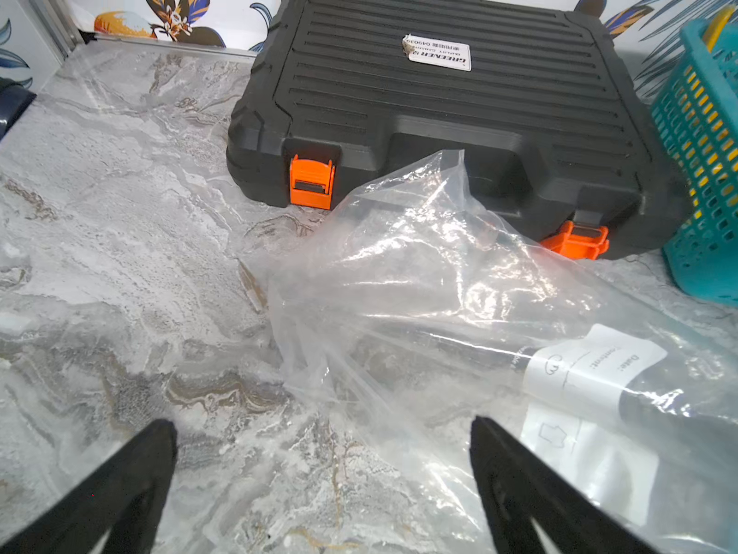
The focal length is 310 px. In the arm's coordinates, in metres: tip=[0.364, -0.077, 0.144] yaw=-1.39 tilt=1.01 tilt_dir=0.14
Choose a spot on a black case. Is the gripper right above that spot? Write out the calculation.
Black case: at (547, 118)
Spot straight below the gripper: (310, 448)
Error right in the image: about 0.194 m
Error up in the image: about 0.228 m
Image right, in the arm's axes = (cos(yaw), sin(yaw)) = (cos(-1.39), sin(-1.39)) = (0.180, -0.984)
Image up, in the arm's axes = (-sin(yaw), cos(yaw)) = (0.984, 0.180)
Move = error right * image right + error up * image up = 0.194 * (0.180, -0.984) + 0.228 * (0.984, 0.180) = (0.259, -0.150) m
Target = tip + move = (0.364, -0.077) + (0.259, -0.150) = (0.623, -0.227) m
Distance to move = sqrt(0.259^2 + (-0.150)^2) = 0.299 m
Lined up (within 0.02 m)? 0.299 >= 0.02, so no
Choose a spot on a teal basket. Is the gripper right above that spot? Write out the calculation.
Teal basket: at (691, 133)
Spot straight below the gripper: (310, 448)
Error right in the image: about 0.340 m
Error up in the image: about 0.232 m
Image right, in the arm's axes = (cos(yaw), sin(yaw)) = (cos(-1.39), sin(-1.39)) = (0.180, -0.984)
Image up, in the arm's axes = (-sin(yaw), cos(yaw)) = (0.984, 0.180)
Move = error right * image right + error up * image up = 0.340 * (0.180, -0.984) + 0.232 * (0.984, 0.180) = (0.289, -0.293) m
Target = tip + move = (0.364, -0.077) + (0.289, -0.293) = (0.653, -0.370) m
Distance to move = sqrt(0.289^2 + (-0.293)^2) = 0.412 m
Lined up (within 0.02 m)? 0.412 >= 0.02, so no
